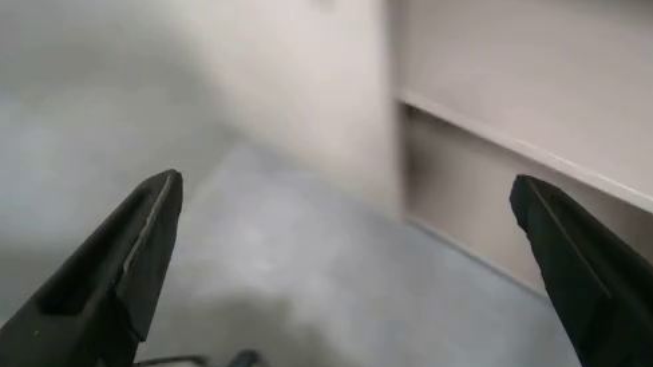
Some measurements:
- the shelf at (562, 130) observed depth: 15.4 inches
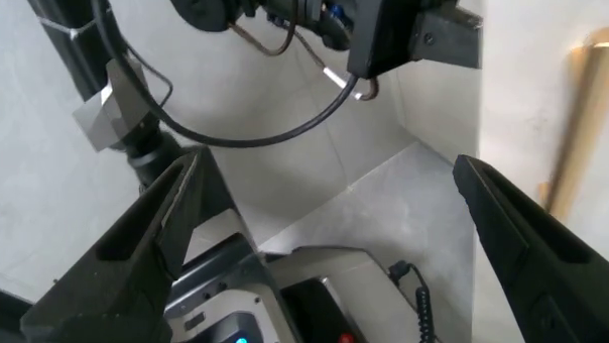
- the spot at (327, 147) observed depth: 36.0 inches
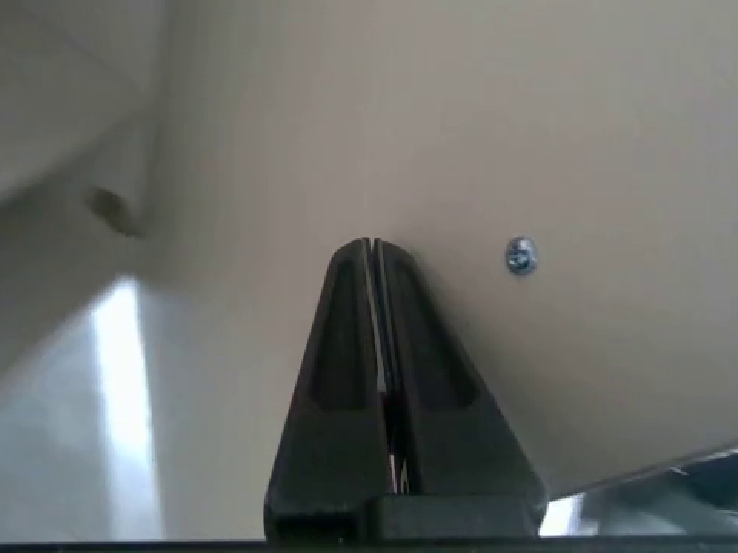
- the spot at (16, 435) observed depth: 23.3 inches
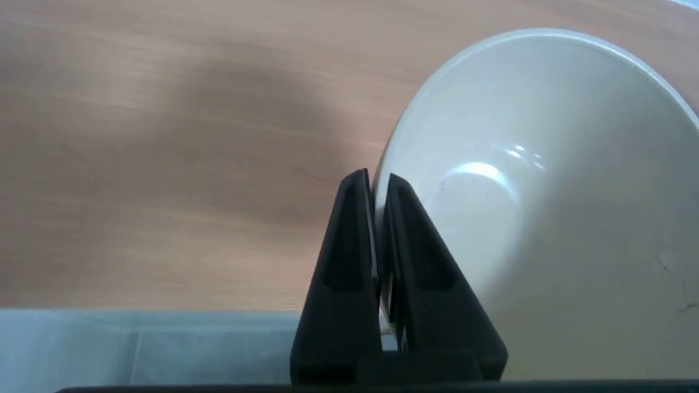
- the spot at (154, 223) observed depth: 8.2 inches
